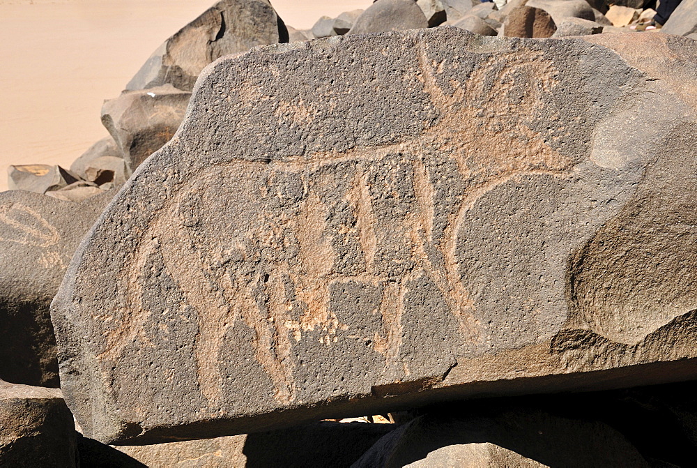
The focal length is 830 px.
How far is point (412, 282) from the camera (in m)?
1.289
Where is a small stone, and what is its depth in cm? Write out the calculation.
Position in the image: (38, 178)
Edge pixels: (8, 178), (79, 178)
Span in pixels = 79 − 8 = 71 px
Real span ≈ 25.0 cm
Depth = focal length × real span ÷ span in pixels = 830 × 25.0 ÷ 71 = 292.3 cm
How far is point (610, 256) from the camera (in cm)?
129.2
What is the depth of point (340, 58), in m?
1.332
